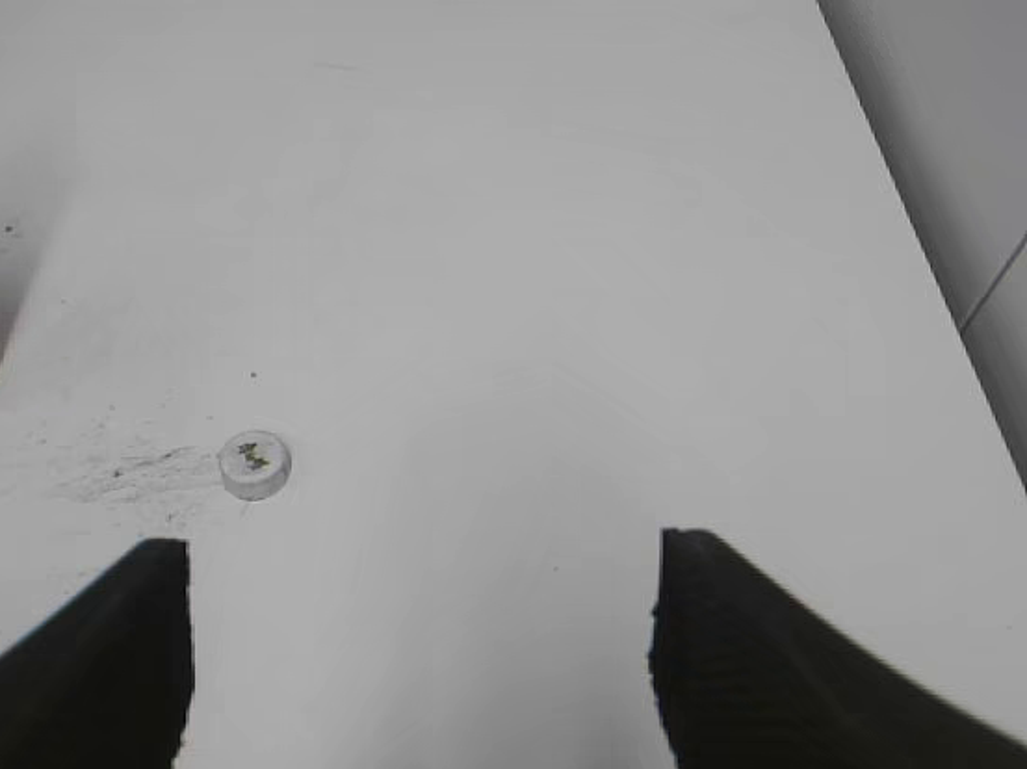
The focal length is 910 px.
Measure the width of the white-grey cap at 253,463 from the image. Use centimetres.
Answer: 2.9
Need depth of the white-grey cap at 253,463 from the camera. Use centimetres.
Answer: 39.0
